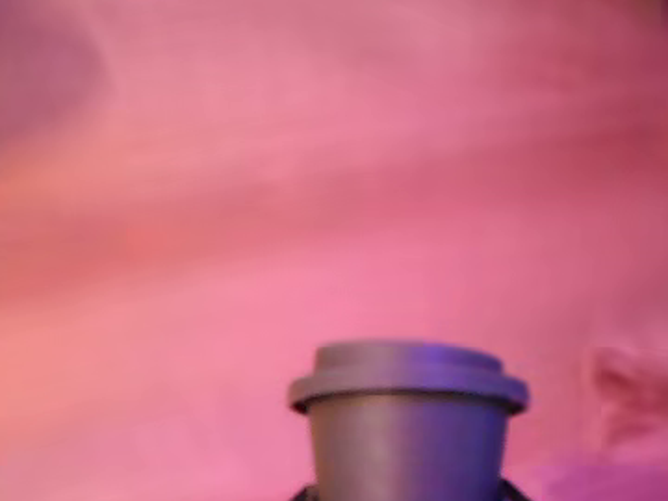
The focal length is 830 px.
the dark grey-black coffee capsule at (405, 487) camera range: 4.2 inches.
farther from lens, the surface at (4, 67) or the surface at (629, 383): The surface at (4, 67).
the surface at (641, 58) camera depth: 15.9 inches.
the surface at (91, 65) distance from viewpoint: 14.2 inches.
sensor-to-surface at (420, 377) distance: 4.1 inches.
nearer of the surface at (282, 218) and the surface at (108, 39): The surface at (282, 218).
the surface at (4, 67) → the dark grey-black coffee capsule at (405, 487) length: 12.0 inches.
